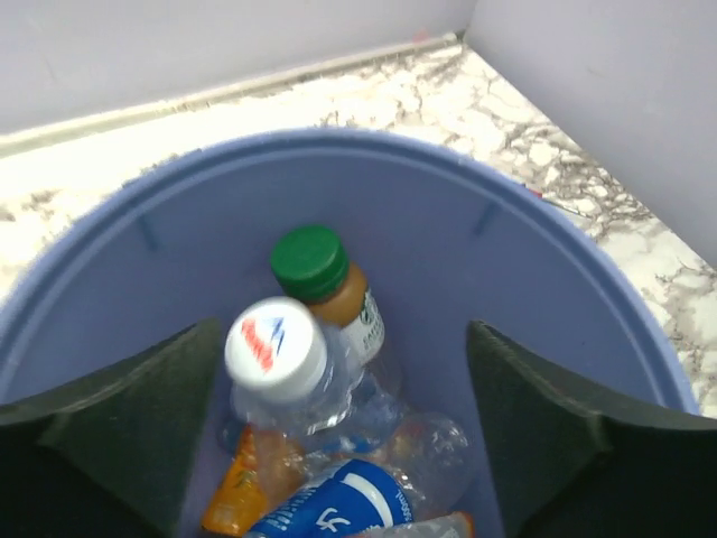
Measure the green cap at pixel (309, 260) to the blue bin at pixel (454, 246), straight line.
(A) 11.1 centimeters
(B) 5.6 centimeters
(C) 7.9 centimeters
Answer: (C) 7.9 centimeters
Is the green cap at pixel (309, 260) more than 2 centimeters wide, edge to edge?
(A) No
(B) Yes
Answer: (B) Yes
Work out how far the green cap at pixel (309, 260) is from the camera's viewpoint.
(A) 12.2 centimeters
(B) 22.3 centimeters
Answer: (B) 22.3 centimeters
